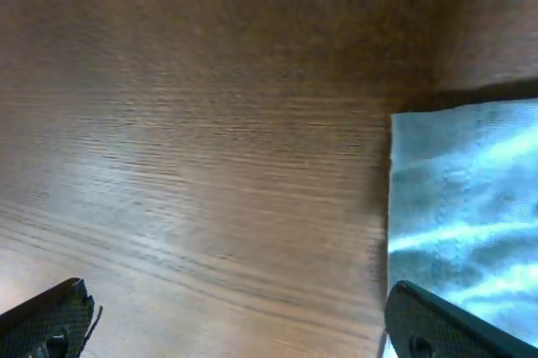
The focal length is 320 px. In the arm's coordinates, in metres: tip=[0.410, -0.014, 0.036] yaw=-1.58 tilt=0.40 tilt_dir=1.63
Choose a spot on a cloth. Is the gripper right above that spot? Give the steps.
Cloth: pixel (474, 233)
Spot straight below the gripper: (281, 220)
Error right in the image ≈ 0.062 m
Error up in the image ≈ 0.016 m (as if seen from straight overhead; perspective puts the point's pixel below the landing spot)
Image right, in the arm's axes = (cos(yaw), sin(yaw)) = (cos(-1.58), sin(-1.58)) = (-0.009, -1.000)
Image up, in the arm's axes = (-sin(yaw), cos(yaw)) = (1.000, -0.009)
Move = error right · image right + error up · image up = 0.062 · (-0.009, -1.000) + 0.016 · (1.000, -0.009) = (0.015, -0.062) m
Target = tip + move = (0.410, -0.014) + (0.015, -0.062) = (0.425, -0.076) m
Length of the move = √(0.015² + (-0.062)²) = 0.064 m
Lined up (within 0.02 m)? 0.064 ≥ 0.02, so no
